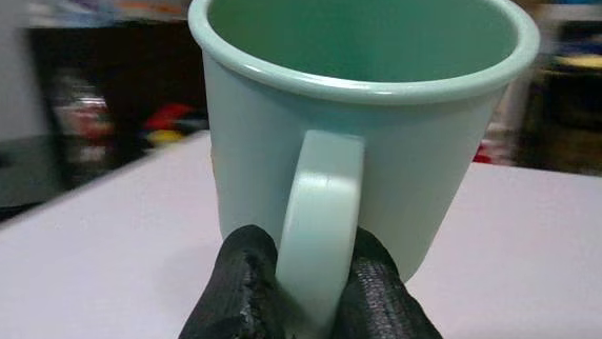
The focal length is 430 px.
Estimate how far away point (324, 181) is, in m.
0.075
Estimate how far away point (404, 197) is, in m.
0.102
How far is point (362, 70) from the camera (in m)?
0.155
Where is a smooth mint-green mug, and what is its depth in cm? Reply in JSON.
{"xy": [364, 118], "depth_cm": 8.2}
